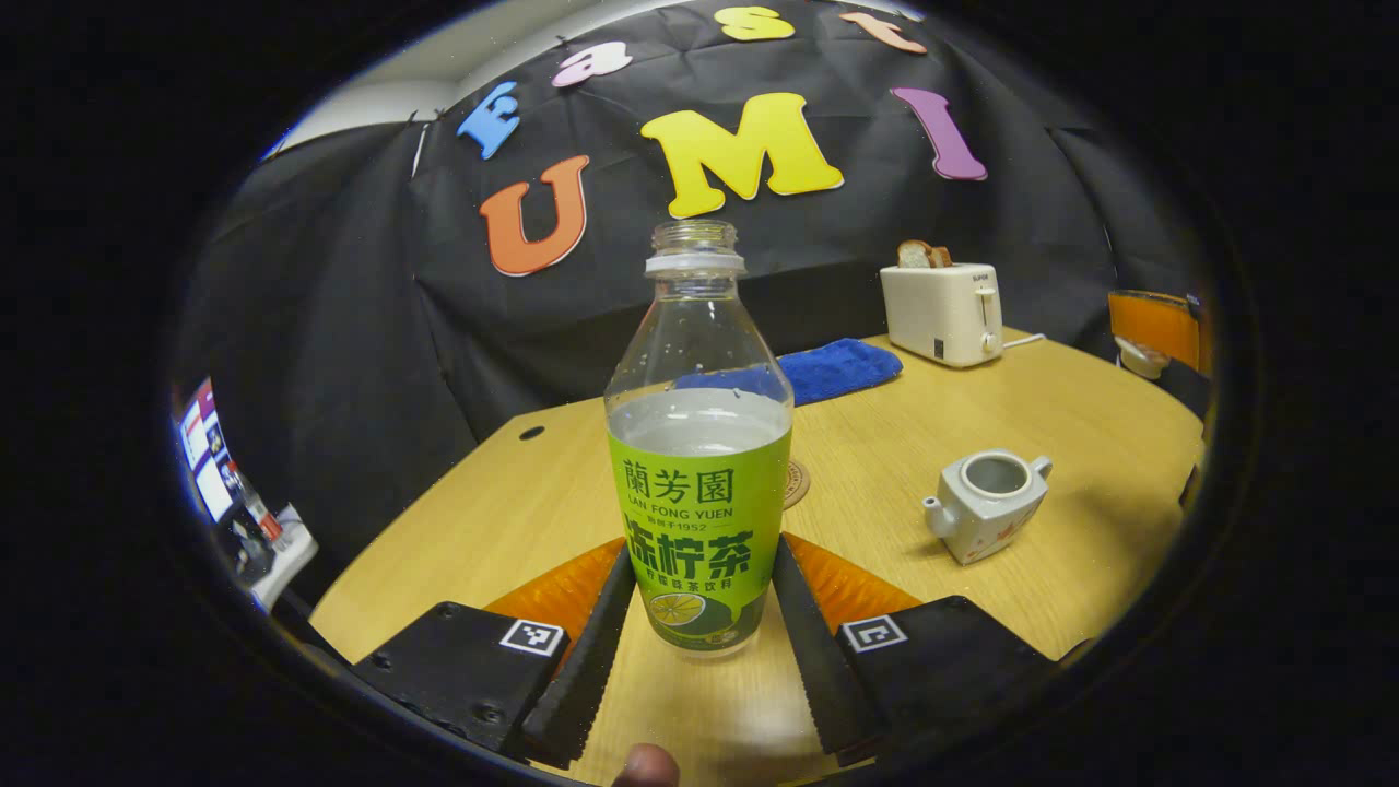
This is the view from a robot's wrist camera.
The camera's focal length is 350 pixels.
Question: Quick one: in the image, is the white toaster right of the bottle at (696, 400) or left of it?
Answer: right

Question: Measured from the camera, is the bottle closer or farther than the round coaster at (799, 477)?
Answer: closer

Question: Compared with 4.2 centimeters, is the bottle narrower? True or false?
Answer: false

